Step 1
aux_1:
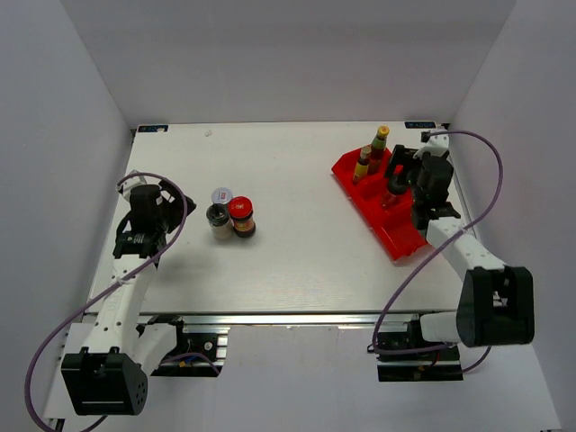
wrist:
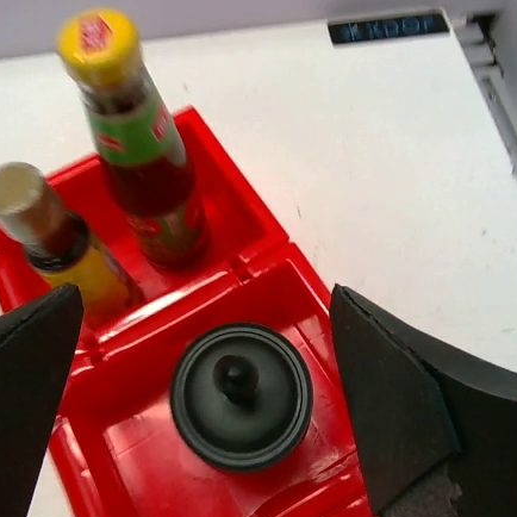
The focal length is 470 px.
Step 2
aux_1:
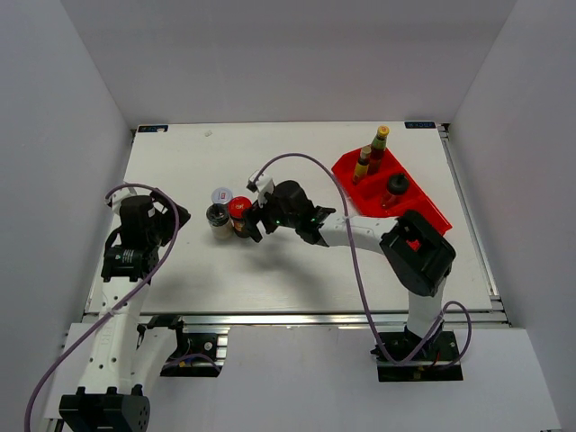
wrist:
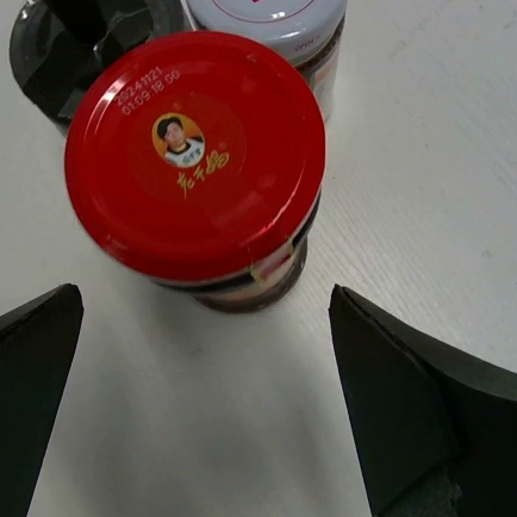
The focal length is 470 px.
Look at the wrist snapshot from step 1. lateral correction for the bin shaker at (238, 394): right
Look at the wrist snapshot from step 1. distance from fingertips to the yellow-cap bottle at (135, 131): 96 mm
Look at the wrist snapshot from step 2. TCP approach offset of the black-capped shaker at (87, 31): 62 mm
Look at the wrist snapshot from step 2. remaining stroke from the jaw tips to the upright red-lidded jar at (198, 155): 6 mm
